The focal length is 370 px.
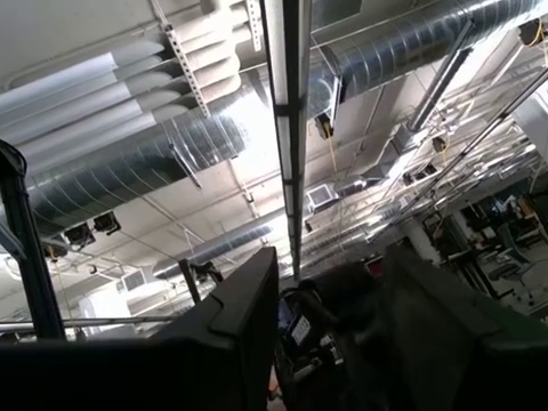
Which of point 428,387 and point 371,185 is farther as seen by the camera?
point 371,185

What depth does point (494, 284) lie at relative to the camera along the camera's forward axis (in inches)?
193.33

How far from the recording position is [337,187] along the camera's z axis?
519.2 centimetres

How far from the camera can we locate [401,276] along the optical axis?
3.42 inches

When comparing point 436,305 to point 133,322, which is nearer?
point 436,305

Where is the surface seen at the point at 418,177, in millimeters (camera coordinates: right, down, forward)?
(2209, -428, 5538)

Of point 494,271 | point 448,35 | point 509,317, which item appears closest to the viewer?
point 509,317

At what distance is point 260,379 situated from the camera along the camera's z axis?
0.082m

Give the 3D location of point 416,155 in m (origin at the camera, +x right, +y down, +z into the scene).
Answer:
(2.067, -0.721, 5.264)

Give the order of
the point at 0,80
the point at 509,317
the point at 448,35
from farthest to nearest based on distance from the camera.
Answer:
the point at 448,35 > the point at 0,80 > the point at 509,317

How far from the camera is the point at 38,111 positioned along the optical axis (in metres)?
1.785

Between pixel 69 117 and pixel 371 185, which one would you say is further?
pixel 371 185

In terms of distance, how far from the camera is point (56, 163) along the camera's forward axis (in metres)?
2.220

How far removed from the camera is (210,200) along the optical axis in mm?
4267

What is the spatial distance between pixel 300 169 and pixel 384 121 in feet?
6.552

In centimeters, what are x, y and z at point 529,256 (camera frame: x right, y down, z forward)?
(338.3, 67.3, 471.8)

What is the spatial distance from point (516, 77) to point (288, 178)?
12.271 ft

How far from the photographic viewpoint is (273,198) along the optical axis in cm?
488.2

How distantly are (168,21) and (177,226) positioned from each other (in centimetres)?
282.0

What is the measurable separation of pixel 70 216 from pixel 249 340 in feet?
9.899

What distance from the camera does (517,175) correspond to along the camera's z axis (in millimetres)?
5283

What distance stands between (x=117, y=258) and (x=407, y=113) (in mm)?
3942

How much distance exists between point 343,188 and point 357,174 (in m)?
0.370
